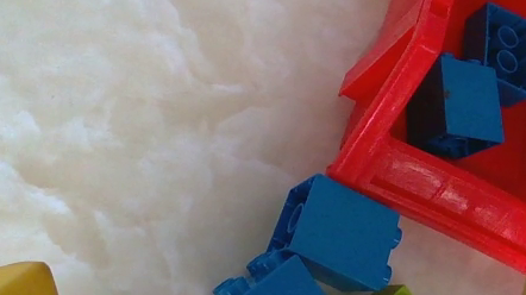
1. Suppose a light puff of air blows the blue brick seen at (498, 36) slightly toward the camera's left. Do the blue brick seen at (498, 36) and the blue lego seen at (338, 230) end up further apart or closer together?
closer together
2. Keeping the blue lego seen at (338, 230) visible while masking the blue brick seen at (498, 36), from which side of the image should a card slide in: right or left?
right
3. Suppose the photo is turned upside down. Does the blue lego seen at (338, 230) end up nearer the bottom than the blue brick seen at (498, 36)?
no
